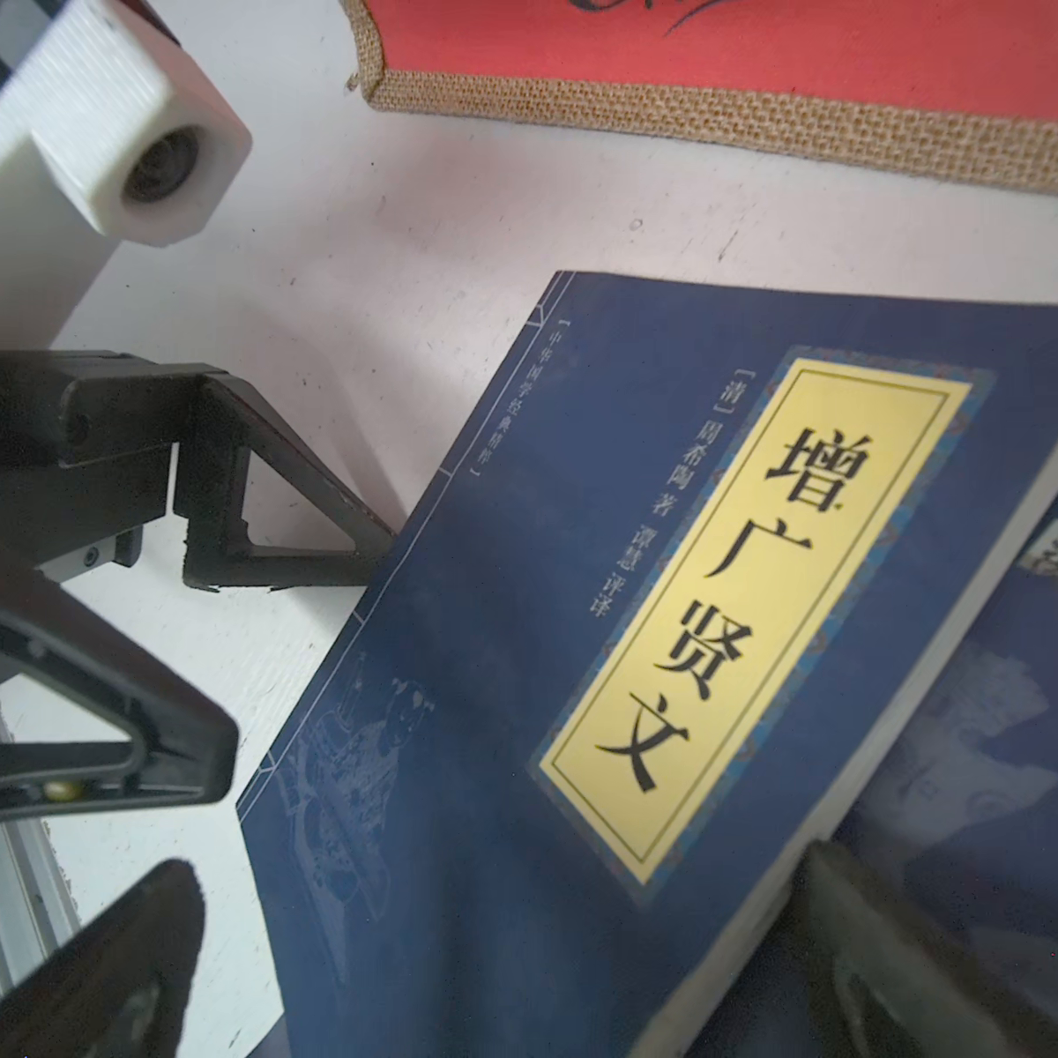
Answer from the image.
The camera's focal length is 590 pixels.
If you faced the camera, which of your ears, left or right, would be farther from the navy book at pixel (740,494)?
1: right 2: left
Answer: 1: right
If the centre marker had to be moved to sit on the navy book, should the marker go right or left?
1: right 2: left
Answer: 1: right
